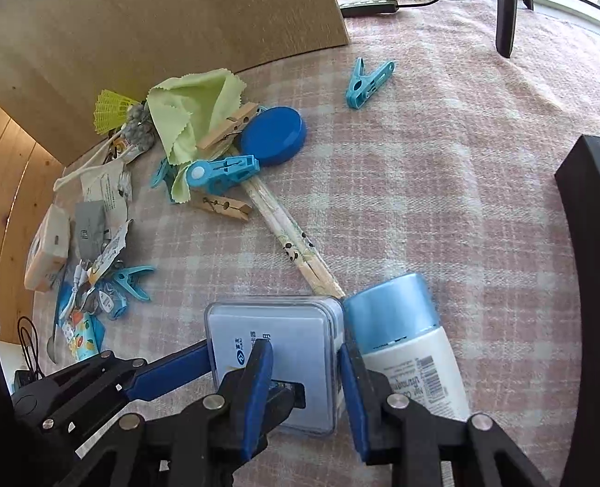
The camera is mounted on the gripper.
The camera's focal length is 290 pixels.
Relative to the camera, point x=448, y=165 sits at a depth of 6.4 in.
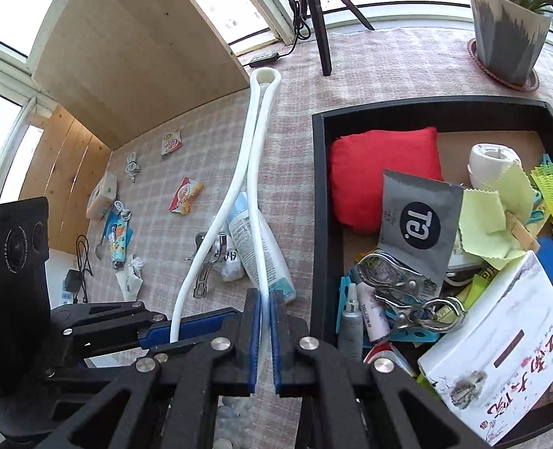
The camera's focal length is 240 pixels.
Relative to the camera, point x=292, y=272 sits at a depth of 10.9 in.
